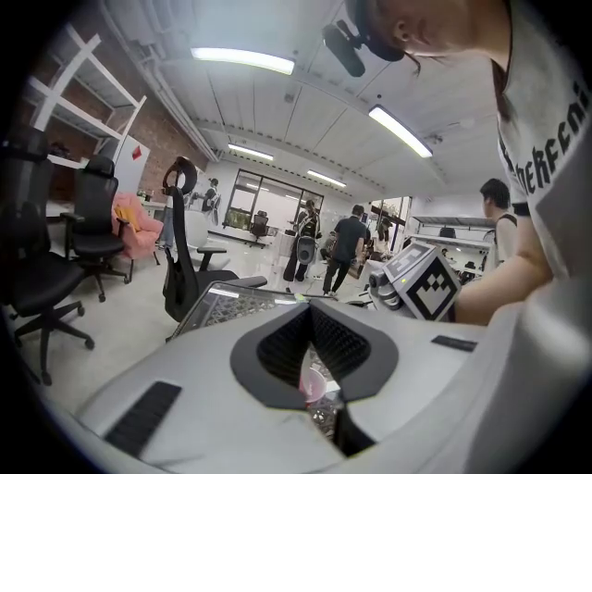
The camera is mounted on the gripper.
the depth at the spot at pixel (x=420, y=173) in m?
2.2
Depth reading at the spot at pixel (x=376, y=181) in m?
3.4
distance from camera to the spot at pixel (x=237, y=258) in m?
2.7
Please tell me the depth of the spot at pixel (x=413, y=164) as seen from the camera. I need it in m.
2.1
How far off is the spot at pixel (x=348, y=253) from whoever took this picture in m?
2.1
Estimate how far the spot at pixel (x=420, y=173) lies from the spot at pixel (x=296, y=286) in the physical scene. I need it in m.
3.3
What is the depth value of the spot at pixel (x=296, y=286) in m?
2.1
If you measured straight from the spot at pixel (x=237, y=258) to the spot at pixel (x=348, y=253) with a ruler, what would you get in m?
2.1
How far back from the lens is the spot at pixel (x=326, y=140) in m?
2.3
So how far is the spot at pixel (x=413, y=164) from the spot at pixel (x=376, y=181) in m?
1.3
